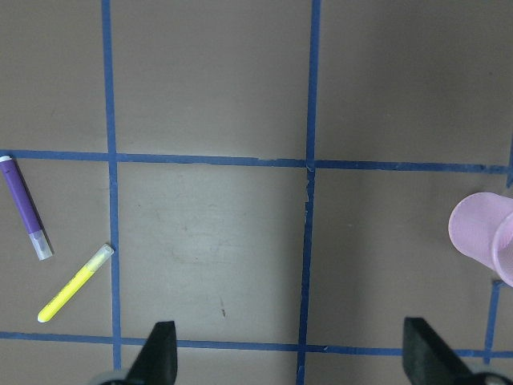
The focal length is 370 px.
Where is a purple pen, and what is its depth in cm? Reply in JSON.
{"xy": [10, 170], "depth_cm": 44.4}
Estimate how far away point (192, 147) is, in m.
0.447
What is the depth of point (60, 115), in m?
0.445
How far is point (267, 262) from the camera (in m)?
0.467
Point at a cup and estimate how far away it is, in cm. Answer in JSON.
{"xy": [482, 218], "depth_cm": 39.2}
